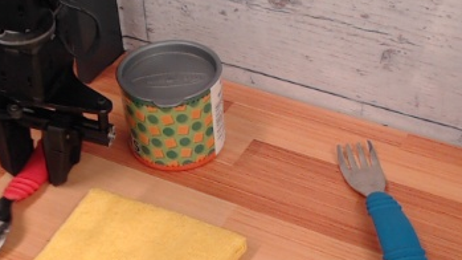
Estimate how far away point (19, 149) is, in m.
0.52
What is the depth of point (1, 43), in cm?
43.1
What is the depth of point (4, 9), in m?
0.43
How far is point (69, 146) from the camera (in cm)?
48.8
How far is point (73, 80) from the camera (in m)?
0.48
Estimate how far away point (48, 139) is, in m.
0.48
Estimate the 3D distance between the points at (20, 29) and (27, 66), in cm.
2.4
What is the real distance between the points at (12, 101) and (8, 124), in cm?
2.5
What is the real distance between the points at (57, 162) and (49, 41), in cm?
7.7
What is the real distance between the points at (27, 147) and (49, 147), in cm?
5.0
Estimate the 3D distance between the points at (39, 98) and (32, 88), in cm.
0.8
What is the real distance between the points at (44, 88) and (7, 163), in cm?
7.1
